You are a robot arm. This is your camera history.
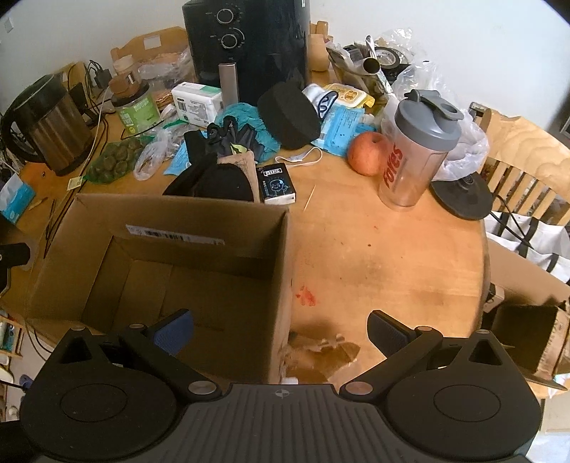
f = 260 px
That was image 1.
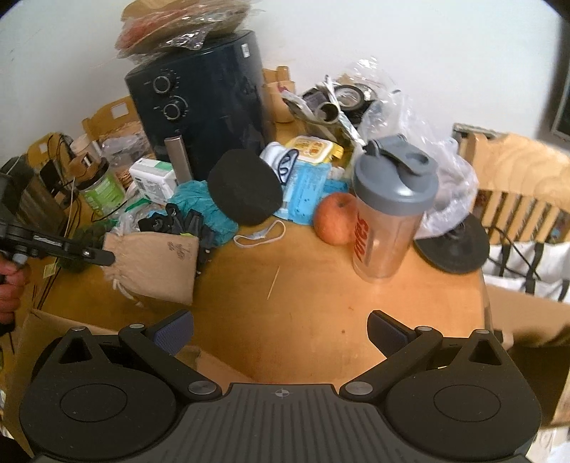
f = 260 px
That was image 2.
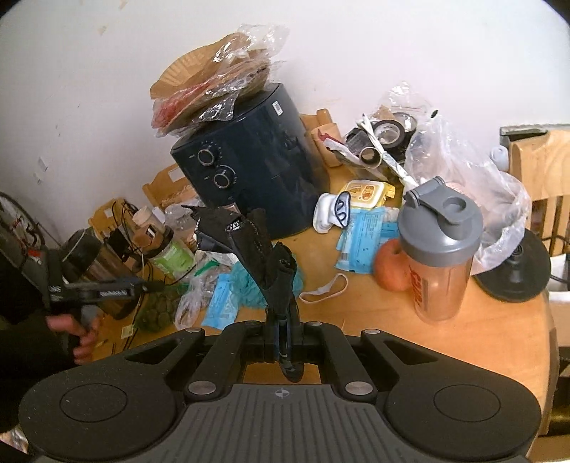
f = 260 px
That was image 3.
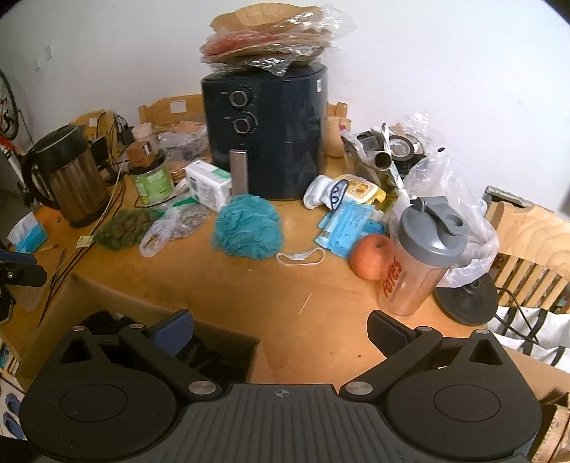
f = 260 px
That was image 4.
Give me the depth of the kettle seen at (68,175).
approx. 49.3cm

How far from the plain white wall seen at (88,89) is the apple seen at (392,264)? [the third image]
approx. 122.0cm

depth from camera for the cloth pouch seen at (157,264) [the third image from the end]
approx. 30.0cm

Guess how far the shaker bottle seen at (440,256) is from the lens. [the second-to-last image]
approx. 21.0cm

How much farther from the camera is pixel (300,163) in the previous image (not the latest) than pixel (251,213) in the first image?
27.6cm

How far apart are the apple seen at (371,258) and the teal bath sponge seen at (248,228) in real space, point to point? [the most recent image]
approx. 20.3cm

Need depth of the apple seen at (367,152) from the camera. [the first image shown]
approx. 40.6cm

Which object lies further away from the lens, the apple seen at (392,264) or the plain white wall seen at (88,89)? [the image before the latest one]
the plain white wall

